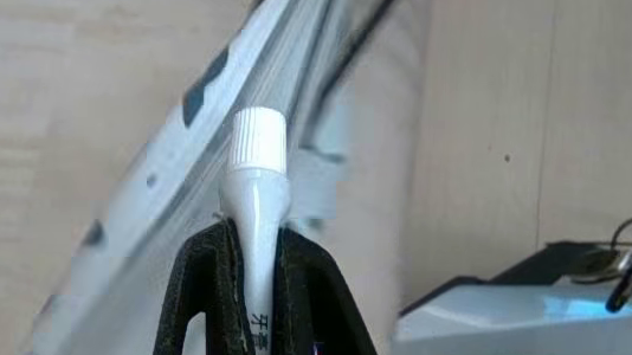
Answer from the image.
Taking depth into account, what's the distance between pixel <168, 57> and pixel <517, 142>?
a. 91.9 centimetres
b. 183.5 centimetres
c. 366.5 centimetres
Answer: a
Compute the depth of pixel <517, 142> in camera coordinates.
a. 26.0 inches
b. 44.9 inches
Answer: b
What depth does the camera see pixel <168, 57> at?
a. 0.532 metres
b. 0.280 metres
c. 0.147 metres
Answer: b
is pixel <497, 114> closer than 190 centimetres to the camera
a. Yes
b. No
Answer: a
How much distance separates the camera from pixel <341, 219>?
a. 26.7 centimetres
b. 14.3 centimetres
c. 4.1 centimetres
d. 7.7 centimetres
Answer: a
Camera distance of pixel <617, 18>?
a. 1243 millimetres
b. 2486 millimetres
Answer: a
